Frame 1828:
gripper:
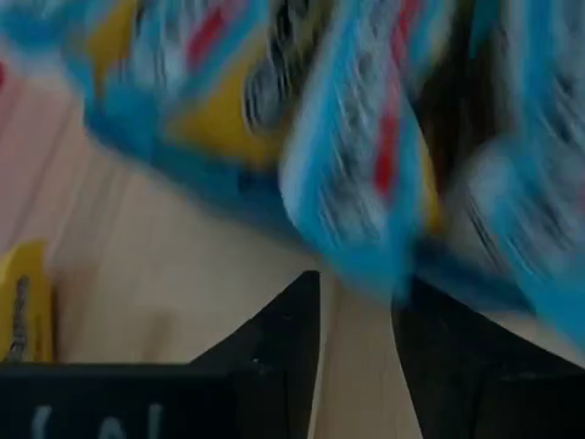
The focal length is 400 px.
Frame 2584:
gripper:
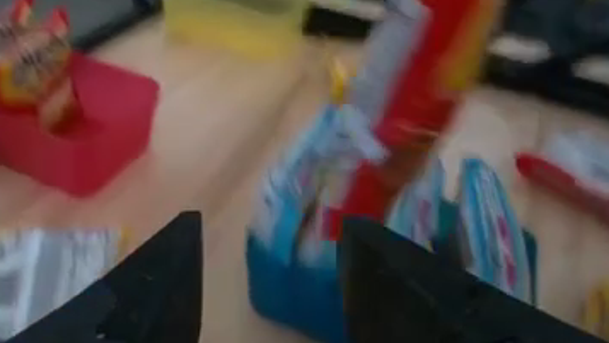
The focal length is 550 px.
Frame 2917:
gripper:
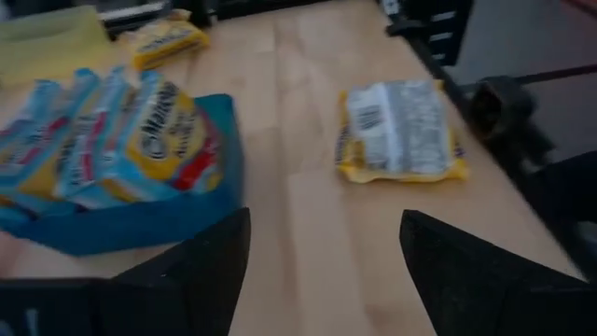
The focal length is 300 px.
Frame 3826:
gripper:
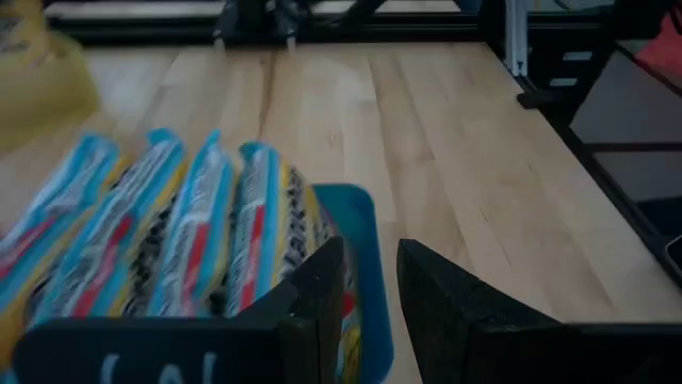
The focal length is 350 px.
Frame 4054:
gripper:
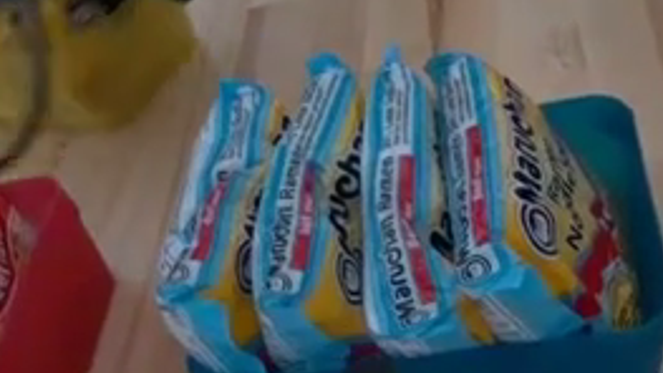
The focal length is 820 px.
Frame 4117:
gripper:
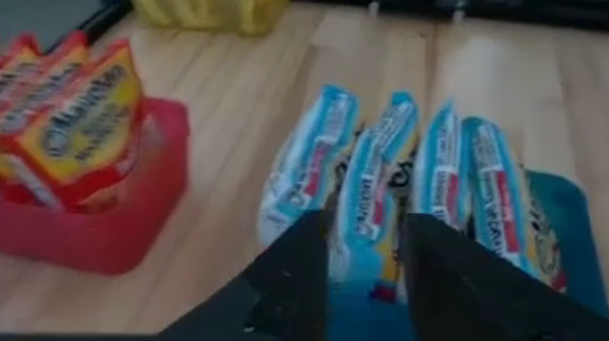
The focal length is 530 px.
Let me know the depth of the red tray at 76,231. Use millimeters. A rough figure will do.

342 mm.

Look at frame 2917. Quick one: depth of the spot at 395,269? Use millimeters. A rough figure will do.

235 mm.

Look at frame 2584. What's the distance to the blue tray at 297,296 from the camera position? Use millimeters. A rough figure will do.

364 mm.

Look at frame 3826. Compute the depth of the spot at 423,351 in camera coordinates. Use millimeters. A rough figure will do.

83 mm.

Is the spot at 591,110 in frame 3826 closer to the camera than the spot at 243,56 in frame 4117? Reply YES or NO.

NO.

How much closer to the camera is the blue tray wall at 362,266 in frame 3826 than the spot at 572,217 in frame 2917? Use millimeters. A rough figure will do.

33 mm.

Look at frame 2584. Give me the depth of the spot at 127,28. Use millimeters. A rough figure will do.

722 mm.

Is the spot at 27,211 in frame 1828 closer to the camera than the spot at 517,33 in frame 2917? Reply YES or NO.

YES.

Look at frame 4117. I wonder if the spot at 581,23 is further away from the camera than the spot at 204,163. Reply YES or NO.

YES.

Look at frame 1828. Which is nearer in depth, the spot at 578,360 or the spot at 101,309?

The spot at 578,360.

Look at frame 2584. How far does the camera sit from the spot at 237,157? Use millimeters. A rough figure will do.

550 mm.

